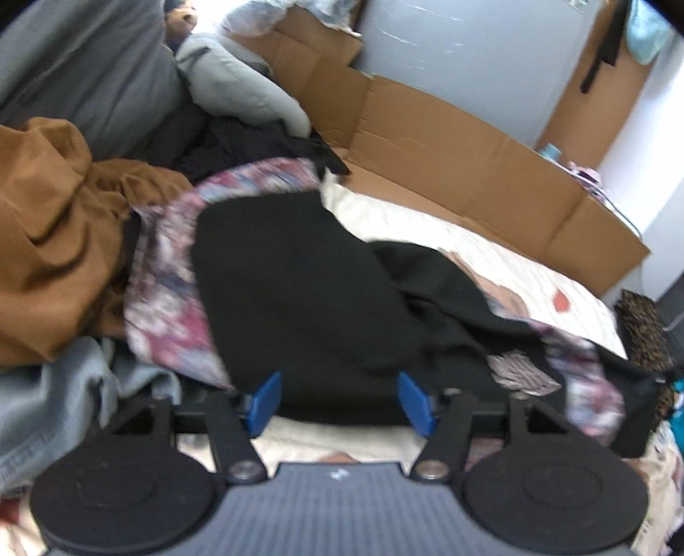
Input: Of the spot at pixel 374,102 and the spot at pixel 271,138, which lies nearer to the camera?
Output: The spot at pixel 271,138
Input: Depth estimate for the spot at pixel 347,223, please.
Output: 20.2 in
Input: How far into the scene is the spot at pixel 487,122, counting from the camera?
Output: 21.2 in
